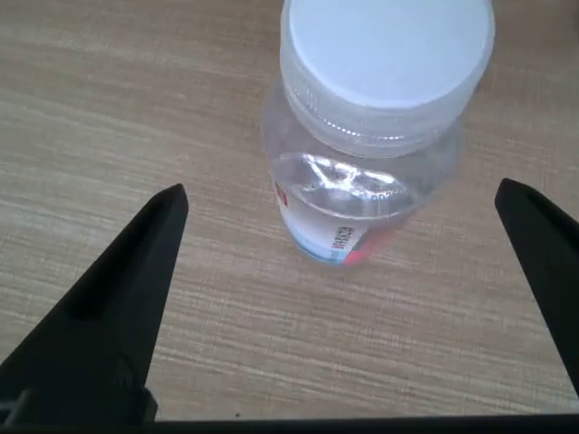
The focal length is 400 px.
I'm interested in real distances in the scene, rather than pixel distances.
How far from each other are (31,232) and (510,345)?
32.4 centimetres

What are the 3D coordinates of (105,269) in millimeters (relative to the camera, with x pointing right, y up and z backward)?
(-39, -11, -86)

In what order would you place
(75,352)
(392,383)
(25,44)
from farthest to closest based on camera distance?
(25,44) → (392,383) → (75,352)

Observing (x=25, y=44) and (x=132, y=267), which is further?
(x=25, y=44)

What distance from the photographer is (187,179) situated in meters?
0.276

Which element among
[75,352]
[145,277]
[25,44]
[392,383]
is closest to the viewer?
[75,352]

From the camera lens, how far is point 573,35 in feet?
0.962

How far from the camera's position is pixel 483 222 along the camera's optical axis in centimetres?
26.2

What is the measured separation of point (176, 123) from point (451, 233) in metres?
0.207

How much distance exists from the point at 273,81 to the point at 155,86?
8.7 cm

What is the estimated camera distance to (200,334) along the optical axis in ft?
0.826

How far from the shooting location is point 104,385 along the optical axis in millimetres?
70

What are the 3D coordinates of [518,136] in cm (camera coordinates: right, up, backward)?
(16.4, 5.8, -27.5)

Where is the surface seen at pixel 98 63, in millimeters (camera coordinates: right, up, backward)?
(-143, 116, -302)

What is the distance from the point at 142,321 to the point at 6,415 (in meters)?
0.030

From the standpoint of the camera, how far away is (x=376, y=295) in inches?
9.98

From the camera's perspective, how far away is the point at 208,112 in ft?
0.944

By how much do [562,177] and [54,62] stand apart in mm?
382

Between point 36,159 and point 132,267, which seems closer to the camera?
point 132,267

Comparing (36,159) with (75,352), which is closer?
(75,352)

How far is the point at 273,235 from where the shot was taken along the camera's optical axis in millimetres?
264

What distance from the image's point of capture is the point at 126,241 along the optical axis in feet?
0.310

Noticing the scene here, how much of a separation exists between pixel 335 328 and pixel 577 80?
25.8cm
